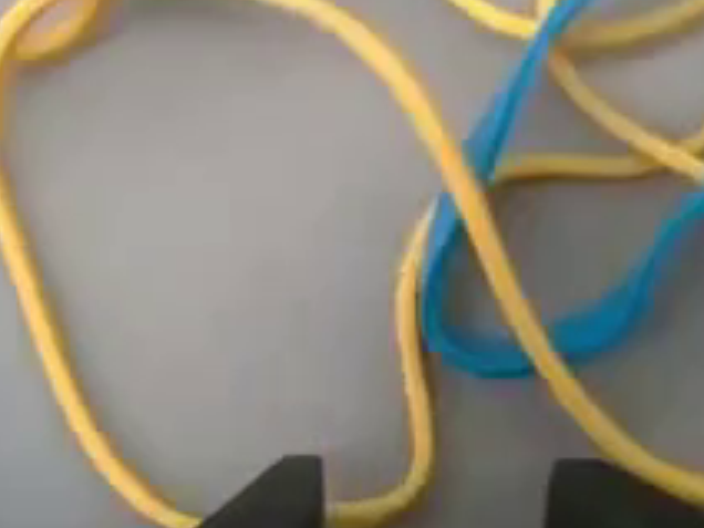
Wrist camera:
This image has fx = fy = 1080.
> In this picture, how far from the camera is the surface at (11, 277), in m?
Roughly 0.122 m.
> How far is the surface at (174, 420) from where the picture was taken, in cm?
Roughly 11.8 cm.
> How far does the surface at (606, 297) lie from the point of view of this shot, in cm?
Roughly 10.6 cm.
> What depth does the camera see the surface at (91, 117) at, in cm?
Roughly 11.8 cm.
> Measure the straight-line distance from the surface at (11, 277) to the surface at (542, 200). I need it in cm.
Roughly 6.0 cm.
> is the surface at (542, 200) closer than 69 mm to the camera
No.
